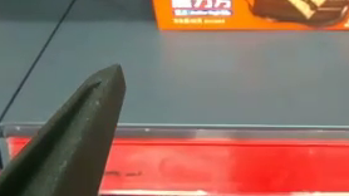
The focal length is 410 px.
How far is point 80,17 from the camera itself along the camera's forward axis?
387 mm

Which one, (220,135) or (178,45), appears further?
(178,45)

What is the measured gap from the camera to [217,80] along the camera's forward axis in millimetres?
303

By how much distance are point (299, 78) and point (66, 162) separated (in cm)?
22.9

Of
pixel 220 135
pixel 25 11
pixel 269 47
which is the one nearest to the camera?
pixel 220 135

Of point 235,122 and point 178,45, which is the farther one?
point 178,45

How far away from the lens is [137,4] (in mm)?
393

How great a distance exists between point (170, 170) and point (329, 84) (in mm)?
125

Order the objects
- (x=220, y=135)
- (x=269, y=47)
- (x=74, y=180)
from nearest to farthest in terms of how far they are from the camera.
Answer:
(x=74, y=180) → (x=220, y=135) → (x=269, y=47)

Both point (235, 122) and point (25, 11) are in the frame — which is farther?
point (25, 11)

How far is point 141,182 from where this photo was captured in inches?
11.10

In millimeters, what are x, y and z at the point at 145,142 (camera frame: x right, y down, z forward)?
(-17, 28, 271)

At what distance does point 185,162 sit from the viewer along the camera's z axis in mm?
270

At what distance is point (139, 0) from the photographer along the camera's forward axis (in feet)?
1.30

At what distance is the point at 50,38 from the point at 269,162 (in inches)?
8.56

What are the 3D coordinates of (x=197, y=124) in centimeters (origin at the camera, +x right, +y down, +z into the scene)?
(1.6, 1.7, 27.1)

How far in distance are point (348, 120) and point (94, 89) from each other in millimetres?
193

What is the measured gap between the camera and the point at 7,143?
0.30 metres

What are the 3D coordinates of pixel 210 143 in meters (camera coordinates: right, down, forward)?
(0.023, 0.029, 0.261)

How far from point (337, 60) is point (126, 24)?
183 mm

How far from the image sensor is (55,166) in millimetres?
91

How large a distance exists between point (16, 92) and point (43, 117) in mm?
40

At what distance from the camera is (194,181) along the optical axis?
0.27 metres
